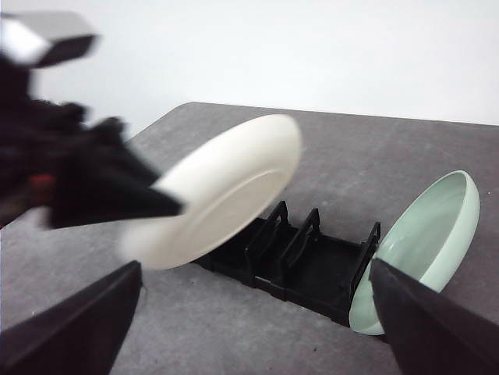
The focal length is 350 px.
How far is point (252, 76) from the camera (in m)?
0.916
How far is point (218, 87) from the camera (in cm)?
101.0
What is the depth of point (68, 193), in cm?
24.4
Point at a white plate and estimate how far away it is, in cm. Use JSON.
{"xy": [228, 181], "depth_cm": 29.7}
